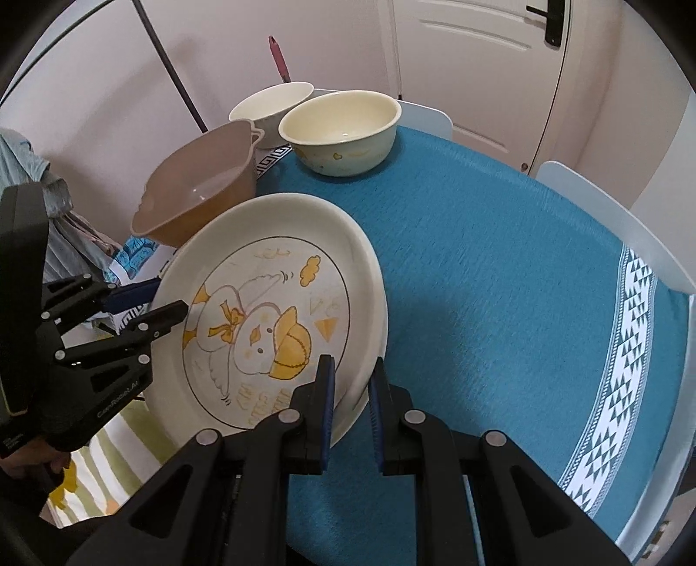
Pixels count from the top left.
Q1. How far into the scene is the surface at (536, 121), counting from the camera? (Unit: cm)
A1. Its depth is about 65.4 cm.

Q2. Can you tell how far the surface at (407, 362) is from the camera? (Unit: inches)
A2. 5.9 in or so.

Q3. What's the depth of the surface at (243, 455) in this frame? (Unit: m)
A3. 0.064 m.

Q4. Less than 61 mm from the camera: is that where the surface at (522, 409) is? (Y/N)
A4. N

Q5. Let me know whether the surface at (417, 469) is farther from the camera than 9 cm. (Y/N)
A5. N

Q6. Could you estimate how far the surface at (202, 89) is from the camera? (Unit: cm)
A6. Somewhere near 45.4 cm.

